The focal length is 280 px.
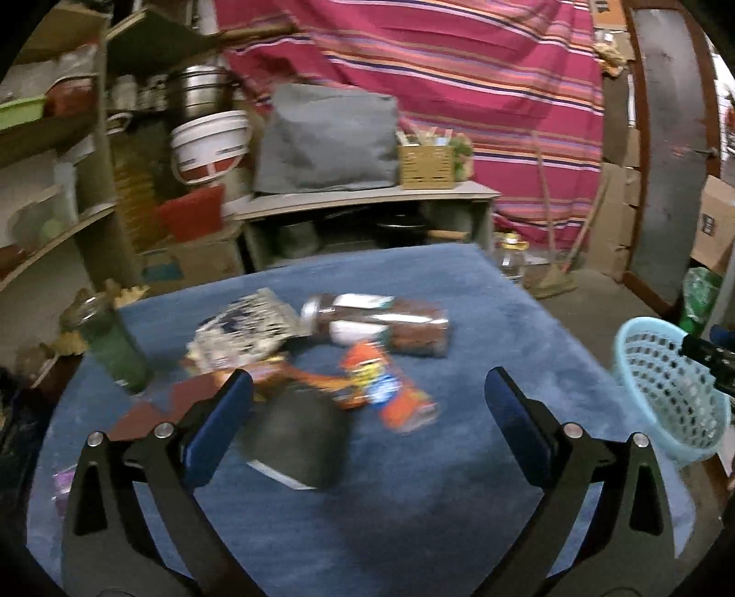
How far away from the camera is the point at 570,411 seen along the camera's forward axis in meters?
0.20

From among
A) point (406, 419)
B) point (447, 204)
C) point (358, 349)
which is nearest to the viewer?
point (406, 419)

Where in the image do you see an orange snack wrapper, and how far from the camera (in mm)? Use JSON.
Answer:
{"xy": [395, 404], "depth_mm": 212}

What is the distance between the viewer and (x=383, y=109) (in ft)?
2.30

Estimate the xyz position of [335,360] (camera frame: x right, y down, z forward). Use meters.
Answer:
(-0.034, 0.072, 0.296)

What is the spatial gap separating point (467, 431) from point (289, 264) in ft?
2.57

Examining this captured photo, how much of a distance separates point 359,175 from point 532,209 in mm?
956

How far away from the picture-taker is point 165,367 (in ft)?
0.94

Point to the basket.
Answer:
(662, 368)

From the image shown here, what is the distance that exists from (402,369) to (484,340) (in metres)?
0.10

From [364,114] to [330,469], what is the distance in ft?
2.73

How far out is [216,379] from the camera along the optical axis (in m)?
0.23

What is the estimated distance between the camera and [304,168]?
82.4 centimetres

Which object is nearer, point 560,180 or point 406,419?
point 406,419

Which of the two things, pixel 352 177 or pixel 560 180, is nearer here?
pixel 352 177

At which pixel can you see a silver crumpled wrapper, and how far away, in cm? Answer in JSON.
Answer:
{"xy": [244, 331], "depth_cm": 28.6}

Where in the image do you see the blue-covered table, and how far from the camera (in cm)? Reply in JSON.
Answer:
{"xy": [460, 505], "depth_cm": 15.0}

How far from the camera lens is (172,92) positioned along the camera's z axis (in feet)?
2.03

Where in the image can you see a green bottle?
(115, 349)

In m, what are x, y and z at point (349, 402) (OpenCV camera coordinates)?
(-0.016, 0.095, 0.232)

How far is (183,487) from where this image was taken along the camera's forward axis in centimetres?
4.4

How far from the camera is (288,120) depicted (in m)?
0.71
